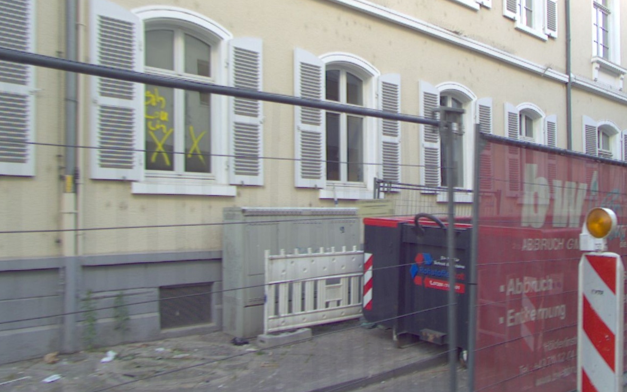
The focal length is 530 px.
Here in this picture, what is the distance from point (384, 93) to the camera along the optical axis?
905cm

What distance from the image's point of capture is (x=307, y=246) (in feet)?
23.4

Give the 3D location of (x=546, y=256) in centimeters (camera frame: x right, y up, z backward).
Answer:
(165, -41, -364)

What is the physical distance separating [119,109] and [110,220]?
1270 millimetres

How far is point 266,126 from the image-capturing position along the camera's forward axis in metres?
7.64

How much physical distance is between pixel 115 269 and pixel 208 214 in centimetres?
135

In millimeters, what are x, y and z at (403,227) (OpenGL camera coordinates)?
(1086, -363, -6203)

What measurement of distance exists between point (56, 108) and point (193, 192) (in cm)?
180

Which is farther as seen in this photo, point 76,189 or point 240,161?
point 240,161

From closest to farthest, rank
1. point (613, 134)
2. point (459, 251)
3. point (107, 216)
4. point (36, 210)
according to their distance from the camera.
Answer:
point (459, 251)
point (36, 210)
point (107, 216)
point (613, 134)

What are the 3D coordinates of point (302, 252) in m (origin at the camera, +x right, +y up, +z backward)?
(-0.14, -0.70, -6.72)

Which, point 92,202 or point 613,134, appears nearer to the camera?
point 92,202

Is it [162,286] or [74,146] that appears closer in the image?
[74,146]

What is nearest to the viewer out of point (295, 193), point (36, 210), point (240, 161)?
point (36, 210)

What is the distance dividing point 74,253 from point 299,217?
2712 mm

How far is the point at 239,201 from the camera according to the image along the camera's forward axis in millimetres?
7318

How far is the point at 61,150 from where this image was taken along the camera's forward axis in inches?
236

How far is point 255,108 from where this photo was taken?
749 centimetres

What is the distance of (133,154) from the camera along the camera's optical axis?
6.43 meters

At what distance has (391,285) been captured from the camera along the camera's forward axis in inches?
256

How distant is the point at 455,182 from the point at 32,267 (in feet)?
15.5

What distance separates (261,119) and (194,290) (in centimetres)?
244

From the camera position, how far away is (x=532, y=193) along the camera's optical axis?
3484 mm
